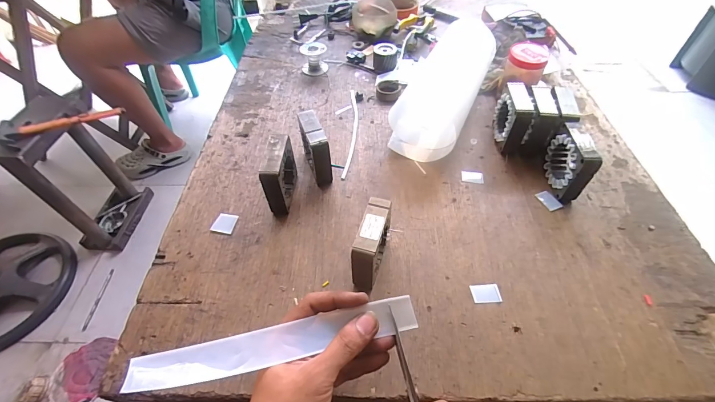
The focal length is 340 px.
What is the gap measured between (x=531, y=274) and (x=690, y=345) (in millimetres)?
148

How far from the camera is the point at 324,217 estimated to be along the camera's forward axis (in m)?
0.434

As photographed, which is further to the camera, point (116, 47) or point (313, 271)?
point (116, 47)

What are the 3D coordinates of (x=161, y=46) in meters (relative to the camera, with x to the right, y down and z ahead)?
(-0.667, -0.527, 1.152)

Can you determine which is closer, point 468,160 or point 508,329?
point 508,329

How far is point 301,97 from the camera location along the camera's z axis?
23.58 inches

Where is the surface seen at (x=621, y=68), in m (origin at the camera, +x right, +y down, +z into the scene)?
(1.596, -0.804, 2.045)

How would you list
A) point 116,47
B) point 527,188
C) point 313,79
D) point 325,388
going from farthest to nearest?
1. point 116,47
2. point 313,79
3. point 527,188
4. point 325,388

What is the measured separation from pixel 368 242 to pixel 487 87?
1.385ft

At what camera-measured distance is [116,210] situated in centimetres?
123.1

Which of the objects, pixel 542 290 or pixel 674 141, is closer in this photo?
pixel 542 290

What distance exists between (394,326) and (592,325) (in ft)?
0.709

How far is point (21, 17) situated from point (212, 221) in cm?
104.0

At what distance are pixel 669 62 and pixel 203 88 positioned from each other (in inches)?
99.55

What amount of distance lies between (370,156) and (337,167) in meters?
0.053

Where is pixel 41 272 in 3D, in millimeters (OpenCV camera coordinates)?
(-1047, 236, 1119)

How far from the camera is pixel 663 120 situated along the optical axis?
153.9 cm

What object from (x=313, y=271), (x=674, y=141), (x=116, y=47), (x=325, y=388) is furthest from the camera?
(x=674, y=141)

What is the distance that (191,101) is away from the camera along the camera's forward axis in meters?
1.725

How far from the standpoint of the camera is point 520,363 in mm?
320

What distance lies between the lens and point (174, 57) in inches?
47.58

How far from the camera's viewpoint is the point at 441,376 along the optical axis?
317 millimetres

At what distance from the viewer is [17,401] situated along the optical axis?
2.956 feet
